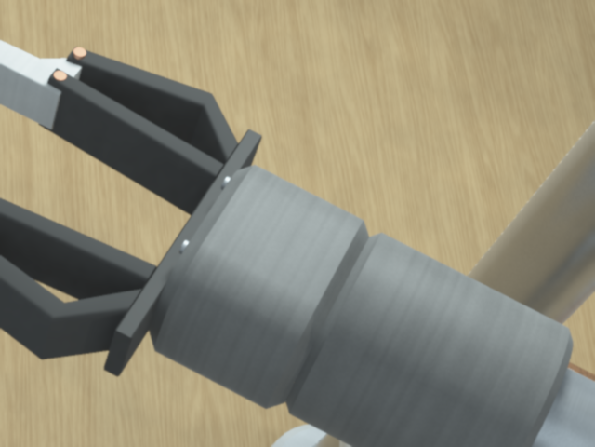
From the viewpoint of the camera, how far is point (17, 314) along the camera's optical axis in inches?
19.04

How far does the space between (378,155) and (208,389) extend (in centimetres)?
23.1

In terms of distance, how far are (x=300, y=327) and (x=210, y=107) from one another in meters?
0.106

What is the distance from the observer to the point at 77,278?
1.653 ft

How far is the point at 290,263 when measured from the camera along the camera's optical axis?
0.498 meters

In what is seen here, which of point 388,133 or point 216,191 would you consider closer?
point 216,191

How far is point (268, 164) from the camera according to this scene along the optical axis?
1006 mm

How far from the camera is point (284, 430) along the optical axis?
912 millimetres

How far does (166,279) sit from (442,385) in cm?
9.6

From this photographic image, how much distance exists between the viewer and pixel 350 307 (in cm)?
48.6

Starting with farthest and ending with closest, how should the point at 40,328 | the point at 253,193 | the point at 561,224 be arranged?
the point at 561,224, the point at 253,193, the point at 40,328

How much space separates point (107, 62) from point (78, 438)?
1.170ft

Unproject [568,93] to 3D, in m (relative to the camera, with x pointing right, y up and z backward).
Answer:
(0.206, 0.098, -1.155)

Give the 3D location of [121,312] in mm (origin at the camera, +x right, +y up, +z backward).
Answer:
(-56, -28, -485)

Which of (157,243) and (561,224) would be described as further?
(157,243)

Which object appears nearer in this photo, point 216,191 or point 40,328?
point 40,328

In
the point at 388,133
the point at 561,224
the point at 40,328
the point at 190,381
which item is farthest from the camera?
the point at 388,133

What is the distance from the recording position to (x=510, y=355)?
1.599ft

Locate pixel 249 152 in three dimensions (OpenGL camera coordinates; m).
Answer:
(-0.017, 0.025, -0.545)

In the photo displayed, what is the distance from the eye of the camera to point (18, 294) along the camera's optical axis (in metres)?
0.478

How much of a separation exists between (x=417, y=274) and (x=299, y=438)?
1.286 feet

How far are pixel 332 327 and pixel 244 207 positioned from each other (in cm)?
5.3

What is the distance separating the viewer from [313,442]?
2.872 ft
